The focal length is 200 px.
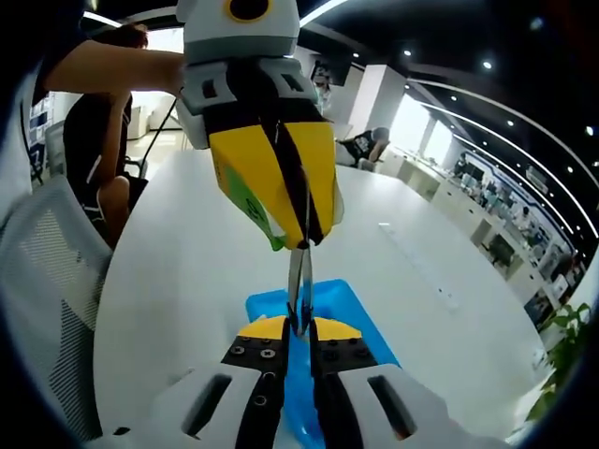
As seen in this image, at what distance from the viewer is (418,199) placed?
869 mm

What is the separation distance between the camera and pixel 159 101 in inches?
99.43

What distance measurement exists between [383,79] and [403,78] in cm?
59.6

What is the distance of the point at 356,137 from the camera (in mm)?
2183

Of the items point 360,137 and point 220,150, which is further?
point 360,137

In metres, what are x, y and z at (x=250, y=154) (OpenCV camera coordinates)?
(-0.019, -0.028, 0.070)

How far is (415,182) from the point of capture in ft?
8.64

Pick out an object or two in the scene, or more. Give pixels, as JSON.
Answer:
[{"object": "thin metal tweezers", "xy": [298, 282]}]

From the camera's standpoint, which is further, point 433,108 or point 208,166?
point 433,108

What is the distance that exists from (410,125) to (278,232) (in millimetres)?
5232

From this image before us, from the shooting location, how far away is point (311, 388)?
0.511 feet

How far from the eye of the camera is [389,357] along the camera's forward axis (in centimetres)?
15.8

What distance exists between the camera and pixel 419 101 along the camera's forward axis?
3.49 metres

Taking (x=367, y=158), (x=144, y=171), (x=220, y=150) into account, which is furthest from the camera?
(x=367, y=158)

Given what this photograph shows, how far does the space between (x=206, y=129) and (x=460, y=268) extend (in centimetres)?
65.7

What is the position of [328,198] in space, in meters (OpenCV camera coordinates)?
(0.011, -0.012, 0.076)

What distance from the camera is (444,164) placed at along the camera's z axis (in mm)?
4282

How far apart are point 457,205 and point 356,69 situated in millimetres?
3486
